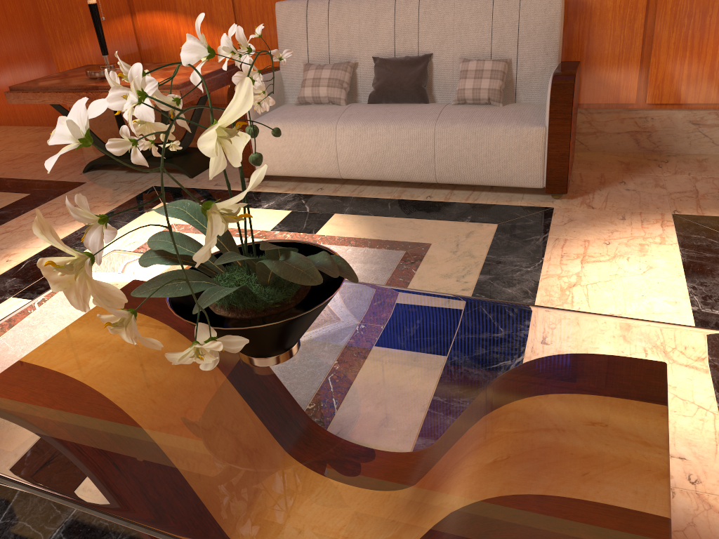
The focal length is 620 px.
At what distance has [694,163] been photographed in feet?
10.8

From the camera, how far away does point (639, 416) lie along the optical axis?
38.5 inches

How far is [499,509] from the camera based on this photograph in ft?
2.77

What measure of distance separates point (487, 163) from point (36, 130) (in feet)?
13.5

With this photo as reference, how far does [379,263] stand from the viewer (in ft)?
8.45

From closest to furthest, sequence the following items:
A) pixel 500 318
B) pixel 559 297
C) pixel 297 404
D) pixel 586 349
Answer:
1. pixel 297 404
2. pixel 586 349
3. pixel 500 318
4. pixel 559 297

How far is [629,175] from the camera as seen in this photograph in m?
3.22

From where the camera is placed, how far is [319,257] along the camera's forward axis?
1.08m

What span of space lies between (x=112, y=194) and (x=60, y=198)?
1.03 ft

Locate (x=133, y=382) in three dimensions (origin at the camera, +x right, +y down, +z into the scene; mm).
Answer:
(-424, 260, 1170)

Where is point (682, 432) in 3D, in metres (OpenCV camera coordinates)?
(0.49, 0.28, 0.94)

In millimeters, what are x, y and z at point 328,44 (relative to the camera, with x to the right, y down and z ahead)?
(-176, -1128, 3508)

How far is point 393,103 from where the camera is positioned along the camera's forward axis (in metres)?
3.39

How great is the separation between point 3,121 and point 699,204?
5.52m

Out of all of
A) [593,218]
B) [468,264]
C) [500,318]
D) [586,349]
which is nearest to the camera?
[586,349]

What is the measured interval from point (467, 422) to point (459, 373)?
126mm

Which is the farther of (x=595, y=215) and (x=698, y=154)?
(x=698, y=154)

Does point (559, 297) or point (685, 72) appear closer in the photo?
point (559, 297)

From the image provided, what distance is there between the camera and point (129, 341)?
2.68 ft

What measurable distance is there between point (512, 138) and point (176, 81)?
5.97 feet

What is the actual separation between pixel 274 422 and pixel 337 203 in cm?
223

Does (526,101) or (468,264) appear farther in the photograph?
(526,101)

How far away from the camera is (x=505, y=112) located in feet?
9.99
